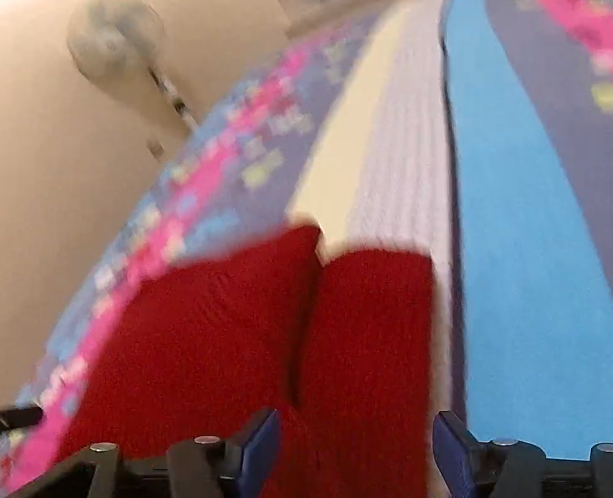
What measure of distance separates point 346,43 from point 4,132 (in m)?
1.261

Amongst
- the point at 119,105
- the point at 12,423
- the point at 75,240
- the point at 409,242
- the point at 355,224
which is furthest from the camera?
the point at 119,105

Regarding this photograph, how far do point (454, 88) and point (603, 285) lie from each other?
0.440 meters

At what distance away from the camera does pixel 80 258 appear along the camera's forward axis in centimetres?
167.6

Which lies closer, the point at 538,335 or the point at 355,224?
the point at 538,335

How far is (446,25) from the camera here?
36.04 inches

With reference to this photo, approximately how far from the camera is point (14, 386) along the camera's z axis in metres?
1.284

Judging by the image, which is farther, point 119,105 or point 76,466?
point 119,105

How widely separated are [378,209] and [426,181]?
0.185ft

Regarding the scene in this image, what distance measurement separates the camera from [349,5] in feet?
6.190

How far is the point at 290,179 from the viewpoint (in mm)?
637

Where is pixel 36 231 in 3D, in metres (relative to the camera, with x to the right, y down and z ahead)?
(-0.987, -0.091, 1.528)

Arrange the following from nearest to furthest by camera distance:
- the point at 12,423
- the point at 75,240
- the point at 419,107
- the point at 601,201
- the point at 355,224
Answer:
1. the point at 12,423
2. the point at 601,201
3. the point at 355,224
4. the point at 419,107
5. the point at 75,240

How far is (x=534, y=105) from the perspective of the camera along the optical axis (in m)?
0.470

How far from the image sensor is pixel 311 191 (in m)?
0.569

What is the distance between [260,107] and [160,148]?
1.303m

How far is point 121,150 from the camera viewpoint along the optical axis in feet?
6.528

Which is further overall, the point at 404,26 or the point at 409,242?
the point at 404,26

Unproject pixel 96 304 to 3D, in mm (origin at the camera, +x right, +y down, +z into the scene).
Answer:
(-325, 76, 677)

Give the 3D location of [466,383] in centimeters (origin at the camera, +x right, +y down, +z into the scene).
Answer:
(9.1, 7.6, 25.2)

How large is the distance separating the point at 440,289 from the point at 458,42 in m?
0.643

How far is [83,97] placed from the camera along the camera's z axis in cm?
185.0

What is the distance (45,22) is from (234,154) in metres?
1.581
